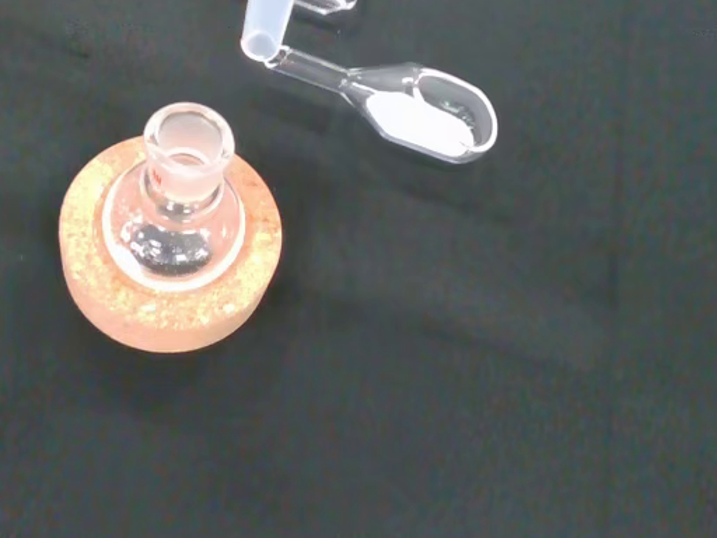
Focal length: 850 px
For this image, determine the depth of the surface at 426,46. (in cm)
around 41.0 cm
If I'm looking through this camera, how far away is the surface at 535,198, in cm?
around 39.4 cm
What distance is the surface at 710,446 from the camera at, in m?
around 0.372 m
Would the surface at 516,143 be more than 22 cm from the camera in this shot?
yes
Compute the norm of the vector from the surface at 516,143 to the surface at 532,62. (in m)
around 0.050 m
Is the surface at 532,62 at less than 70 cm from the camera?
yes
